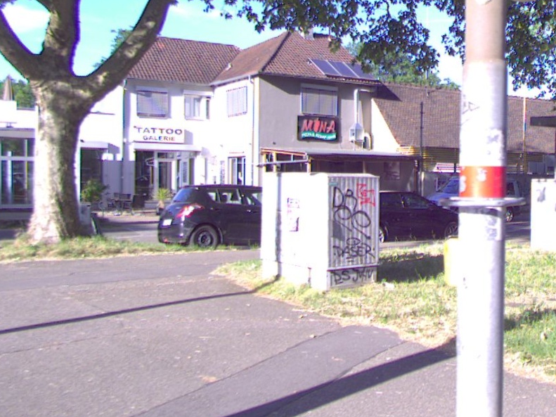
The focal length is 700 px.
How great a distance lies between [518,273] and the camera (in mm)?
9581

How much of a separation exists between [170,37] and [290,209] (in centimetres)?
3721

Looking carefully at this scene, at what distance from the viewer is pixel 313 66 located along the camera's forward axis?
36077 mm

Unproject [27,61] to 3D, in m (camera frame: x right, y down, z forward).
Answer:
(-4.51, -2.61, 13.90)

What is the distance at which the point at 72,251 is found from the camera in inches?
531

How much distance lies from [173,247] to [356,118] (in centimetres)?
2306

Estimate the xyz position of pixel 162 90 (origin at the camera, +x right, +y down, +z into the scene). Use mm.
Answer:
(-6104, -6201, 39640)

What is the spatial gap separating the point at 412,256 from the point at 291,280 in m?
3.47

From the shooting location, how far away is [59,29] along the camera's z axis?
46.6 feet

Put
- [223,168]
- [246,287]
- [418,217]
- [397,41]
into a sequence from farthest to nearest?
[223,168]
[397,41]
[418,217]
[246,287]

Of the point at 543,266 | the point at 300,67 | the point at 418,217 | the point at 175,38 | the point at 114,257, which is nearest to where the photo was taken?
the point at 543,266

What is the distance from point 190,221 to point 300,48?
24704mm

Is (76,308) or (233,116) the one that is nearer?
(76,308)

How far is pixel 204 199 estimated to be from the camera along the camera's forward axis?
49.6ft

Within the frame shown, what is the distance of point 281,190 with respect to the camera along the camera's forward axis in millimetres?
9117

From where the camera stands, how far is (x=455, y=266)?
1015cm

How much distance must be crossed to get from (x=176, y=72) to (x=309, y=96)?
908 centimetres

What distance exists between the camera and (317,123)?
1399 inches

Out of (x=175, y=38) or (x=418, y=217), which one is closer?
(x=418, y=217)

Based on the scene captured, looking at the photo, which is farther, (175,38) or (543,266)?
(175,38)

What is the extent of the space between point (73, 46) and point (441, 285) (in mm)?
9298

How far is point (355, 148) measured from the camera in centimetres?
3613

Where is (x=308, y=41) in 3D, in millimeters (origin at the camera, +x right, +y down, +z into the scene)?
(1724, -8964, 39222)
